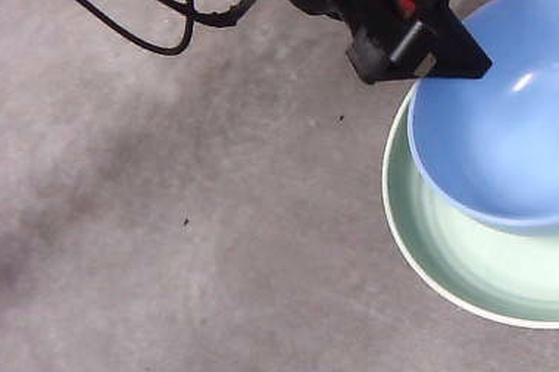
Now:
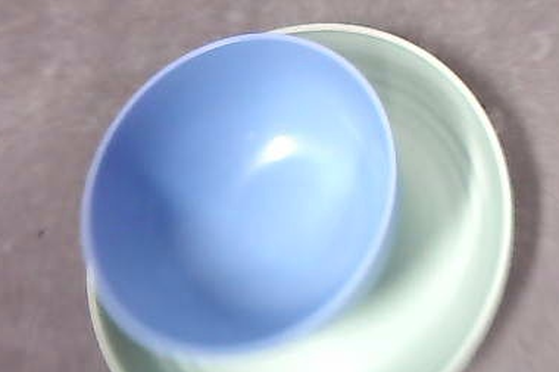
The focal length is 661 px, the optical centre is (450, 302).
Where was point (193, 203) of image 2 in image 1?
[479, 114]
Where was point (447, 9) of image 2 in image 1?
out of view
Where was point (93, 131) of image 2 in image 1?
hidden
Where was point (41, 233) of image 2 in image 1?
[343, 116]
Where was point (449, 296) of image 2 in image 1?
out of view
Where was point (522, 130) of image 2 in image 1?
out of view
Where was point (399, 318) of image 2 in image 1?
out of view
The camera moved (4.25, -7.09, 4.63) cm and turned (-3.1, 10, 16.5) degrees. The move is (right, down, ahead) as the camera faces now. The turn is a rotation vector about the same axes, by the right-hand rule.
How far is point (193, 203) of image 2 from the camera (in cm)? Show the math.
Same point in image 1: (479, 114)
Lens distortion: small
Without the rotation = (479, 114) rotated by (3.1, -10, -16.5) degrees = (302, 88)
Parallax in y = 88 - 203 = -115 px
Pixels from centre = 88 - 302 = -214 px
Depth = (focal length * move down - pixels from centre * move ahead) / parallax = (661 * (-7.09) - (-214) * 4.63) / (-115) = (-4686.49 - (-990.82)) / (-115) = -3695.67 / (-115) = 32.1 cm
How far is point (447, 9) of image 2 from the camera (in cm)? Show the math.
Same point in image 1: out of view, so can't triangulate
Estimated depth: about 33.4 cm
